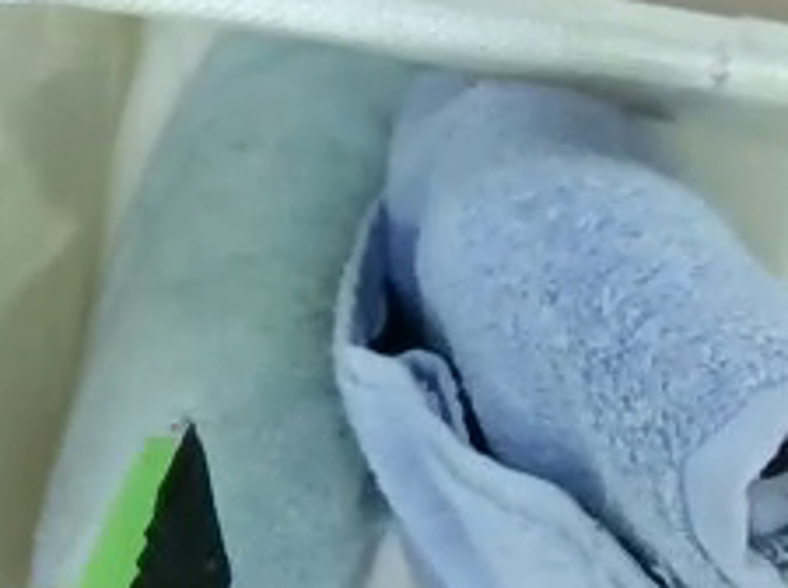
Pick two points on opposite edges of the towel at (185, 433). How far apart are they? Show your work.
Real size ≈ 6.5 cm
Endpoints: (75, 404), (366, 481)
Size in the image = sqrt((366 - 75)^2 + (481 - 404)^2) = 301 px
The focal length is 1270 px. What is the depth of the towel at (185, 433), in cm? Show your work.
Depth = focal length * real size / size in the image = 1270 * 6.5 / 301 = 27.4 cm
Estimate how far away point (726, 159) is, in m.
0.336
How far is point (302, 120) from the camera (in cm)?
28.5
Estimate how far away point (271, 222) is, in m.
0.269
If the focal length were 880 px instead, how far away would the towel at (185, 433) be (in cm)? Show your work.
Depth = focal length * real size / size in the image = 880 * 6.5 / 301 = 19.0 cm
